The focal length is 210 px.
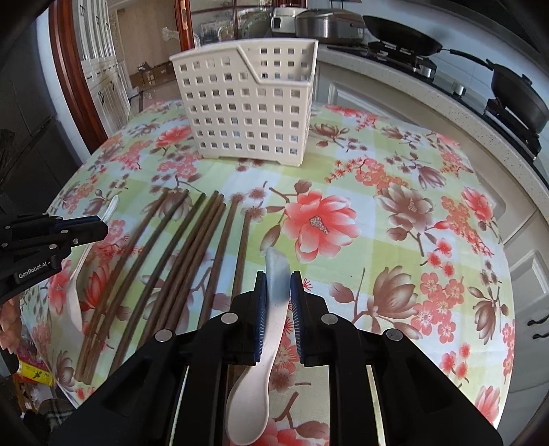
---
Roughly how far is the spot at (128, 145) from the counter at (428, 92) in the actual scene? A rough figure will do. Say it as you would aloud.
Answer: Six hundred twenty-seven millimetres
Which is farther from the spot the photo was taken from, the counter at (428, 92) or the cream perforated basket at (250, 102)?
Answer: The counter
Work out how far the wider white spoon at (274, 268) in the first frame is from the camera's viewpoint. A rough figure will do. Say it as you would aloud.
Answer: One hundred thirty-five millimetres
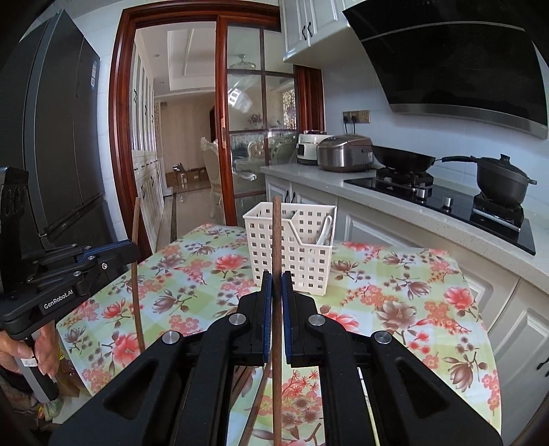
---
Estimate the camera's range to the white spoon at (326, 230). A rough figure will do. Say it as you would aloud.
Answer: Three hundred seventy-six millimetres
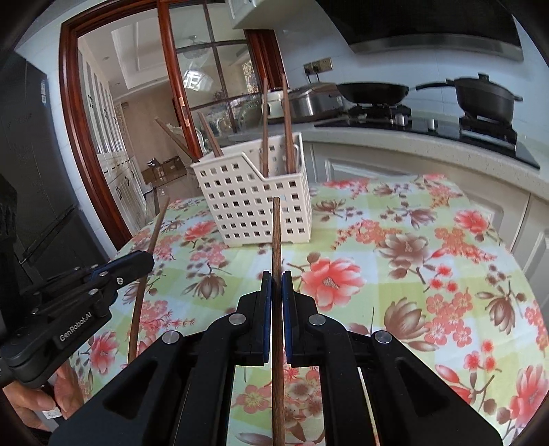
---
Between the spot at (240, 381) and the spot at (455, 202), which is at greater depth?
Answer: The spot at (455, 202)
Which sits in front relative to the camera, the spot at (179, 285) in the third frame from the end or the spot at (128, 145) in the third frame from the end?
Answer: The spot at (179, 285) in the third frame from the end
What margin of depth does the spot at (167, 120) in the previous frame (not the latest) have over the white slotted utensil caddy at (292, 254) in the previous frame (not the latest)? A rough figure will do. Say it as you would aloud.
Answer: Four thousand two hundred sixty-nine millimetres
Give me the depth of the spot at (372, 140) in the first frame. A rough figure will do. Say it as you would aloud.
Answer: Two hundred ninety-three millimetres
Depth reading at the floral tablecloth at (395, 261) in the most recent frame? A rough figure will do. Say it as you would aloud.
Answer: Two hundred thirty-six millimetres
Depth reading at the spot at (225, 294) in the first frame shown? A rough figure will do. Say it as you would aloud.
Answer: One hundred sixty-three millimetres
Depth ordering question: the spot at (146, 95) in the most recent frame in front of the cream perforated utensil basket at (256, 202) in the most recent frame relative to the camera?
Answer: No
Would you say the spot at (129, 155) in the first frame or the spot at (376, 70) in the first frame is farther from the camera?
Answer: The spot at (376, 70) in the first frame
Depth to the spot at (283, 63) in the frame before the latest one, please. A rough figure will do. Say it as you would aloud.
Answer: One thousand three hundred sixty-nine millimetres
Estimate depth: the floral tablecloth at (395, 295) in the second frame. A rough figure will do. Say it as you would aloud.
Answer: Three hundred forty-two millimetres
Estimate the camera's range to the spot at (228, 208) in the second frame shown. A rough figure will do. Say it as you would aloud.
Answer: One thousand five hundred seventy-five millimetres
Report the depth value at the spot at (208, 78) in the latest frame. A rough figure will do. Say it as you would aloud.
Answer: One thousand two hundred seven millimetres
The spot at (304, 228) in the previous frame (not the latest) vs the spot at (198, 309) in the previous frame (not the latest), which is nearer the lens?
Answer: The spot at (198, 309) in the previous frame (not the latest)
